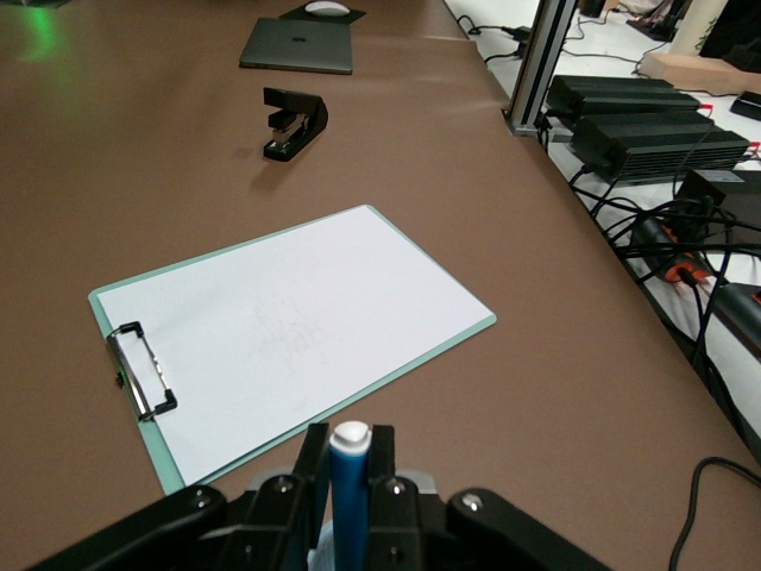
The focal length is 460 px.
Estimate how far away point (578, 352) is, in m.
0.424
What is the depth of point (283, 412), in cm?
34.3
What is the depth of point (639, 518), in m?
0.317
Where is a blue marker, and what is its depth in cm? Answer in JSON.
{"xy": [350, 439], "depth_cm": 14.7}
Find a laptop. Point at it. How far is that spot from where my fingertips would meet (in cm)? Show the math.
Where the fingertips would meet: at (353, 455), depth: about 16.4 cm
Laptop: at (281, 44), depth: about 94.0 cm
Forward = object depth - fingertip depth = 94.0 - 16.4 = 77.6 cm
Right of the fingertips: about -19.9 cm
Down from the fingertips: about -56.0 cm
Total distance = sqrt(forward^2 + right^2 + down^2) = sqrt(77.6^2 + (-19.9)^2 + (-56.0)^2) = 97.7 cm
